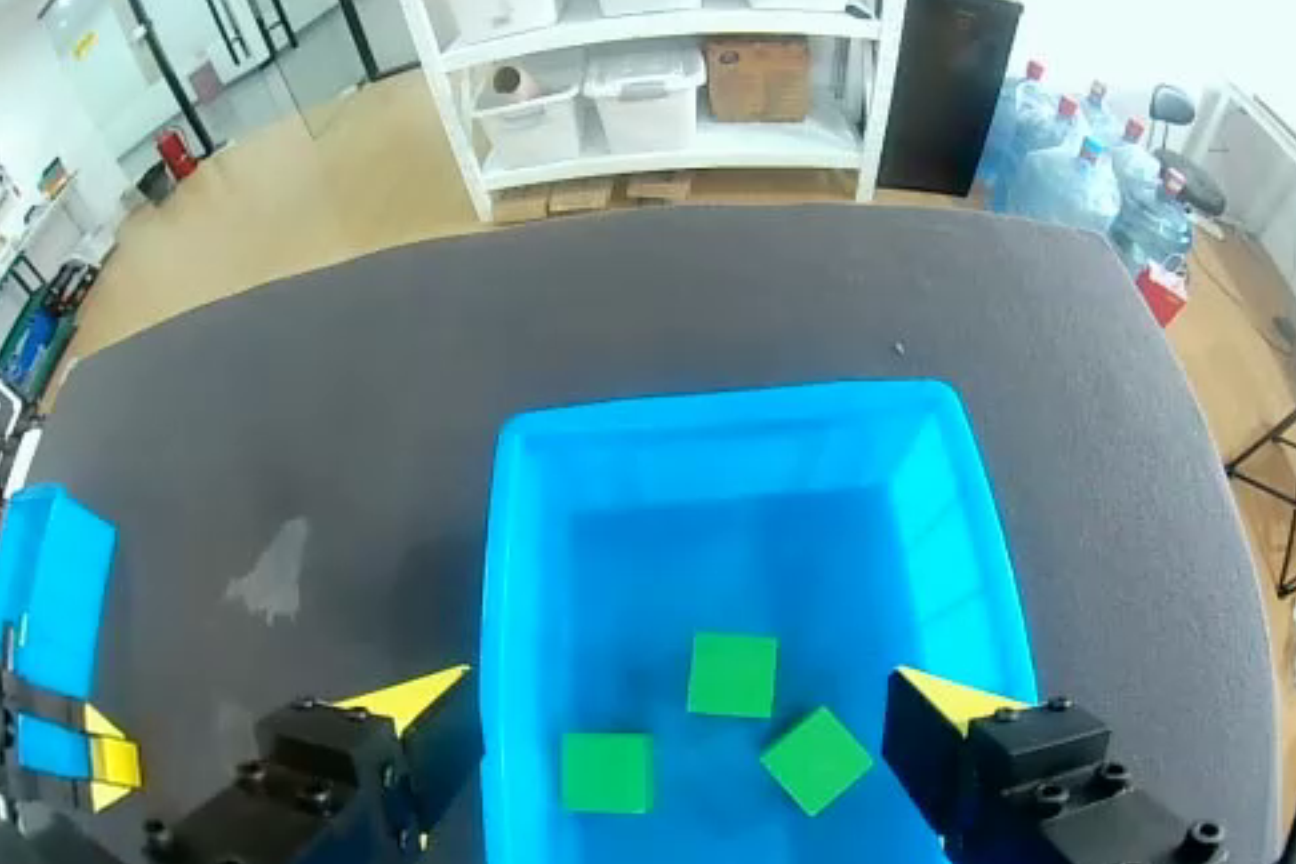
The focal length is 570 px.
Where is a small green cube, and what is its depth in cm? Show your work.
Position in the image: (729, 665)
Endpoints: (692, 672), (775, 679)
Apparent span = sqrt((775 - 692)^2 + (679 - 672)^2) = 83 px
True span: about 2.9 cm
Distance = focal length * true span / apparent span = 570 * 2.9 / 83 = 19.9 cm
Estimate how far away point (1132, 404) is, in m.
0.270
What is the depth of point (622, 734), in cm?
19.0
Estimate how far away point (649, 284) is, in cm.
32.1
